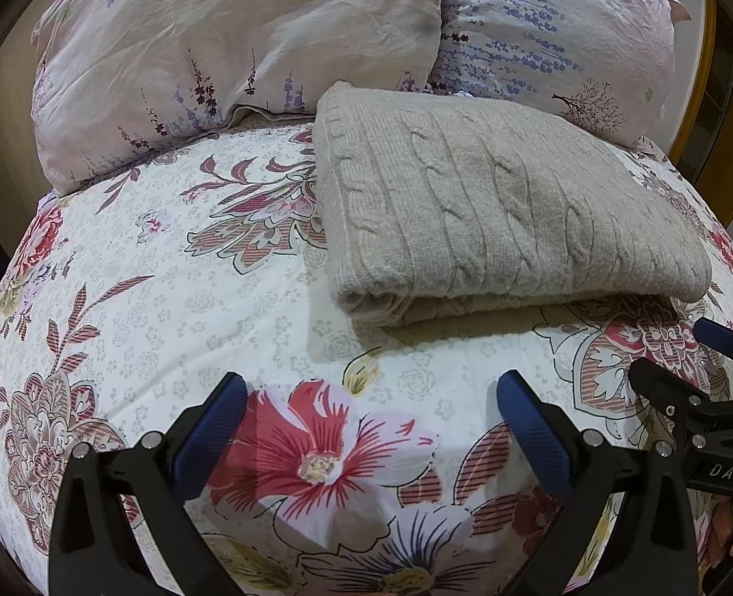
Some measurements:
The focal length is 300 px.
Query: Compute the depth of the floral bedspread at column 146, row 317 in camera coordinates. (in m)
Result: About 0.133 m
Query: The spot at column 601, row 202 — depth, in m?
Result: About 0.106 m
